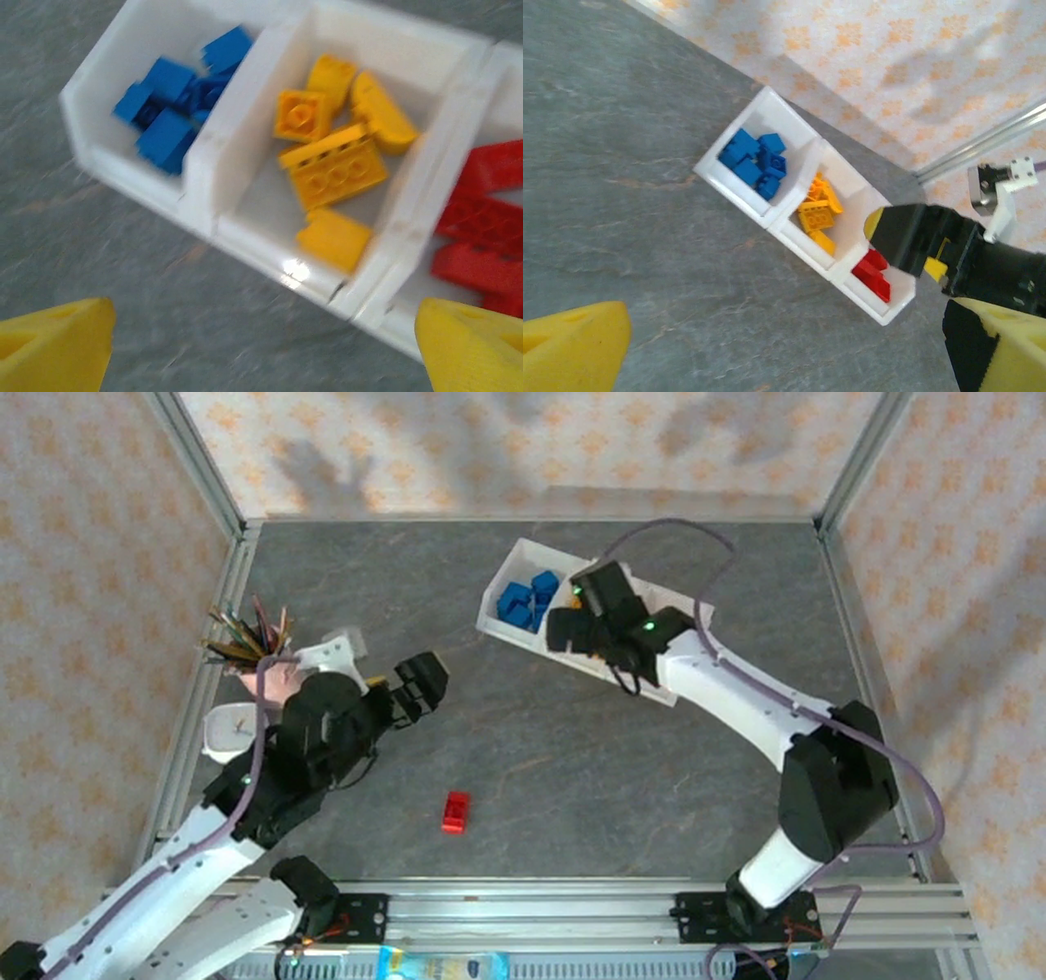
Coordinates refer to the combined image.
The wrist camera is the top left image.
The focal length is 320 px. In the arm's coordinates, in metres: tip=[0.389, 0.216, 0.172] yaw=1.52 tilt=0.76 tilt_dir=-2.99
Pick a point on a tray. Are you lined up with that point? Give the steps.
Tray: pixel (215, 155)
Going straight down, the gripper lands at: (303, 297)
Error right in the picture ~ -0.043 m
Error up in the picture ~ 0.083 m
Picture right, in the arm's axes = (cos(yaw), sin(yaw)) = (cos(1.52), sin(1.52)) = (0.051, 0.999)
Picture up, in the arm's axes = (-sin(yaw), cos(yaw)) = (-0.999, 0.051)
Move = error right * picture right + error up * picture up = -0.043 * (0.051, 0.999) + 0.083 * (-0.999, 0.051) = (-0.085, -0.039) m
New position = tip + move = (0.389, 0.216) + (-0.085, -0.039) = (0.304, 0.177) m
Length of the move = sqrt((-0.085)**2 + (-0.039)**2) = 0.094 m
Lined up (within 0.02 m)? 0.094 >= 0.02, so no
